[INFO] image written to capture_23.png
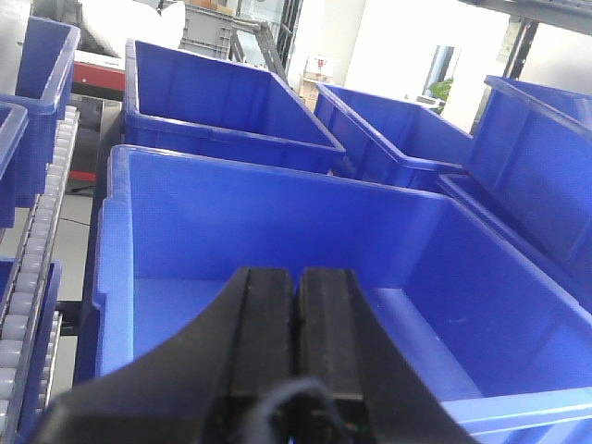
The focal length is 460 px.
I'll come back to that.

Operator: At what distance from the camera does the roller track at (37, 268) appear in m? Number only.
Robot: 0.572
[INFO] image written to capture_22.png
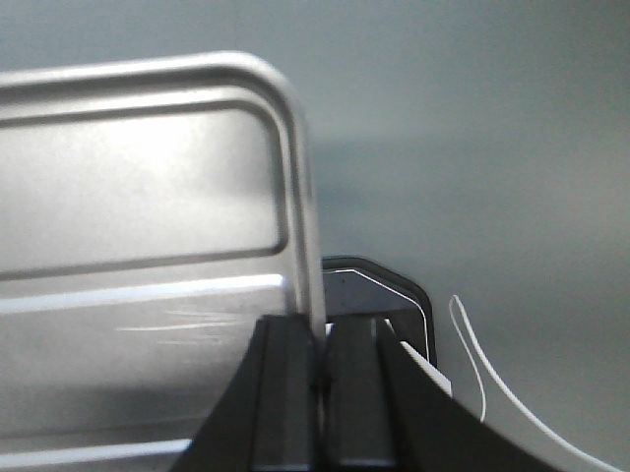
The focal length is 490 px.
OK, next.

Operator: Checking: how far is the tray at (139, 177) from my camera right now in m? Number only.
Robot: 0.113
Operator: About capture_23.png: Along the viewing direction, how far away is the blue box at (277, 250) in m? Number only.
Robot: 0.607
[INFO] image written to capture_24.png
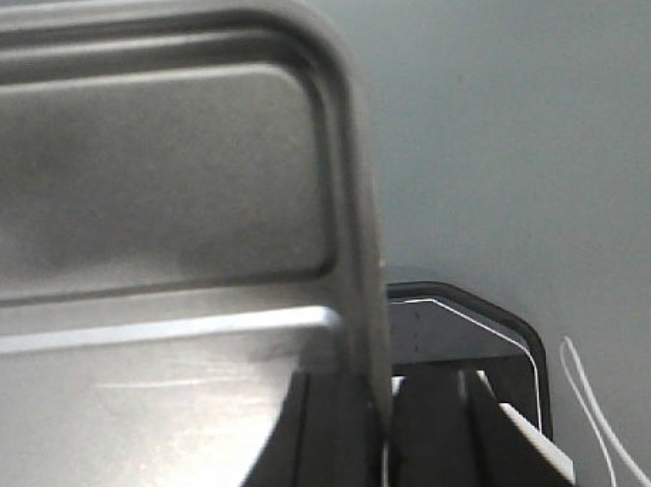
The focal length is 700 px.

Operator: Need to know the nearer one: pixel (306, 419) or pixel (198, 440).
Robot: pixel (306, 419)
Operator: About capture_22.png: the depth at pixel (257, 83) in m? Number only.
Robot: 0.121
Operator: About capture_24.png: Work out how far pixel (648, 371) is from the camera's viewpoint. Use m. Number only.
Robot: 1.021
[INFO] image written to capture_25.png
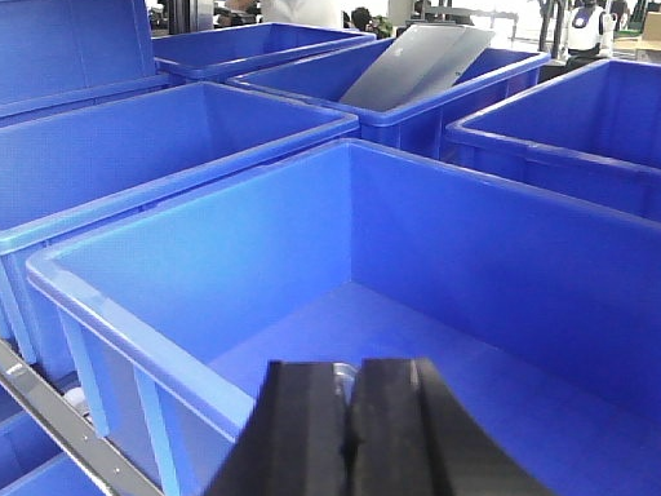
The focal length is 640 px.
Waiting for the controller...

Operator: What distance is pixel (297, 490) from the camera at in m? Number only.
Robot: 0.081
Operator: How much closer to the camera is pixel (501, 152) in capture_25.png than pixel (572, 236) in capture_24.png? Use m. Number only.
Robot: 0.303
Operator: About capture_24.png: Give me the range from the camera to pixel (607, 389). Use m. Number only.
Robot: 1.021
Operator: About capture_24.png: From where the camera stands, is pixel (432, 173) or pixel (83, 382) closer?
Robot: pixel (83, 382)
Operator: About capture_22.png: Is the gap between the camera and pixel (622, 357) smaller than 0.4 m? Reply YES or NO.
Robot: NO
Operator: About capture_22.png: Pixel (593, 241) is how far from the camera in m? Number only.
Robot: 1.026
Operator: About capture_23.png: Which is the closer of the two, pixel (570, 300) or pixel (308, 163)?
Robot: pixel (570, 300)
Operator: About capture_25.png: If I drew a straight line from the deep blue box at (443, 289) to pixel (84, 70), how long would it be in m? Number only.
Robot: 0.643
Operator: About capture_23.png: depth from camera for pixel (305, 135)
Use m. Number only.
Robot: 0.861
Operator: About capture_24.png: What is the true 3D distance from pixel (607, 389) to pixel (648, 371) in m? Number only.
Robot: 0.068
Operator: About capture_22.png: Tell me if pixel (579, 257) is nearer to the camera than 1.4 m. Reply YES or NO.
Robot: YES
